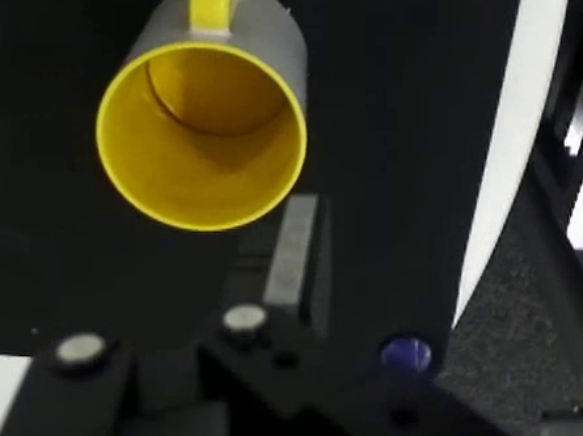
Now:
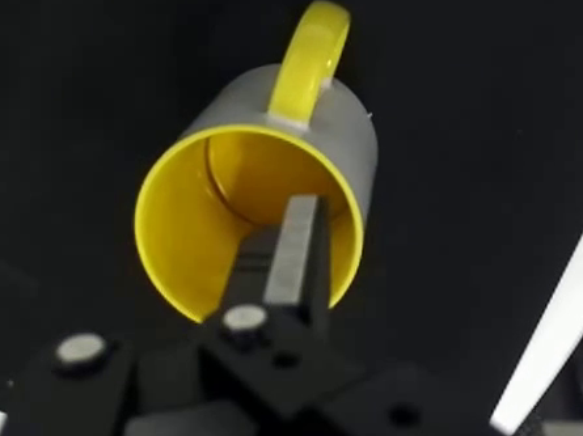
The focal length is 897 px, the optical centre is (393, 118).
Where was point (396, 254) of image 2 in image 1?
[344, 128]
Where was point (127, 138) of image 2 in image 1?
[73, 85]
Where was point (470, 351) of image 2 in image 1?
[433, 196]
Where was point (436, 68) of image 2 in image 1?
out of view
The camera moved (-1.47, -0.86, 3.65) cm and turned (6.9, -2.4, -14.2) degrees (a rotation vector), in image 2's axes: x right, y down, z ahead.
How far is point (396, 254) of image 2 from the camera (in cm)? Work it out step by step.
In image 1: (344, 128)
Lens distortion: small
Corrected for the turn = (344, 128) rotated by (-6.9, 2.4, 14.2) degrees = (367, 228)
Disparity in x = 367 - 396 = -29 px
Pixels from centre = 367 - 393 = -26 px
Depth = (focal length · move right - pixels from centre · move ahead) / disparity = (897 · (-1.47) - (-26) · 3.65) / (-29) = (-1318.59 - (-94.9)) / (-29) = -1223.69 / (-29) = 42.2 cm
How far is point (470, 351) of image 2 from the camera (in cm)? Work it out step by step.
In image 1: (433, 196)
Lens distortion: small
Corrected for the turn = (433, 196) rotated by (-6.9, 2.4, 14.2) degrees = (437, 318)
Disparity in x = 437 - 470 = -33 px
Pixels from centre = 437 - 393 = 44 px
Depth = (focal length · move right - pixels from centre · move ahead) / disparity = (897 · (-1.47) - 44 · 3.65) / (-33) = (-1318.59 - 160.6) / (-33) = -1479.19 / (-33) = 44.8 cm
